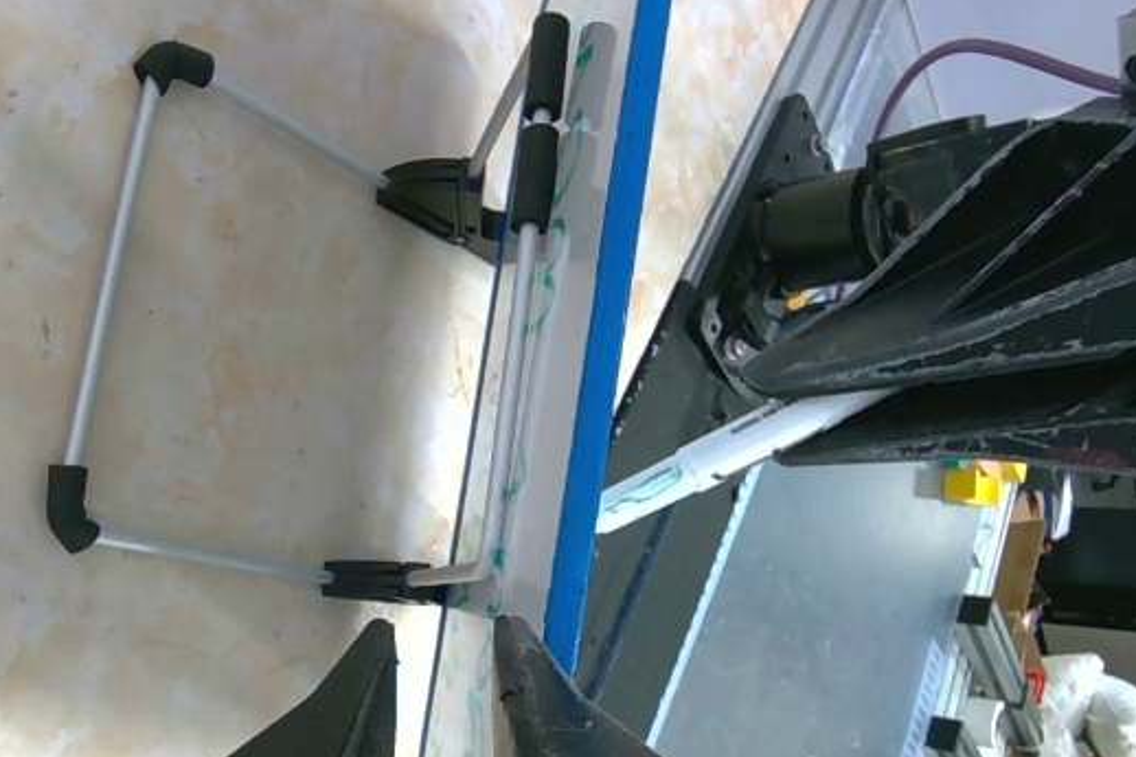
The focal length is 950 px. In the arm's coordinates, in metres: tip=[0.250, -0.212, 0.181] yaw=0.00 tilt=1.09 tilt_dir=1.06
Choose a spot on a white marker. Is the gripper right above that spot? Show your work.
White marker: pixel (788, 420)
Spot straight below the gripper: (42, 589)
Offset right in the picture ≈ 0.076 m
Offset up in the picture ≈ 0.040 m
Picture right, in the arm's axes = (cos(yaw), sin(yaw)) = (cos(0.00), sin(0.00)) = (1.000, 0.000)
Picture up, in the arm's axes = (-sin(yaw), cos(yaw)) = (0.000, 1.000)
Move = offset right * picture right + offset up * picture up = 0.076 * (1.000, 0.000) + 0.040 * (0.000, 1.000) = (0.076, 0.040) m
New position = tip + move = (0.250, -0.212) + (0.076, 0.040) = (0.326, -0.172) m
Length of the move = sqrt(0.076^2 + 0.040^2) = 0.086 m
Lined up (within 0.02 m)? 0.086 >= 0.02, so no
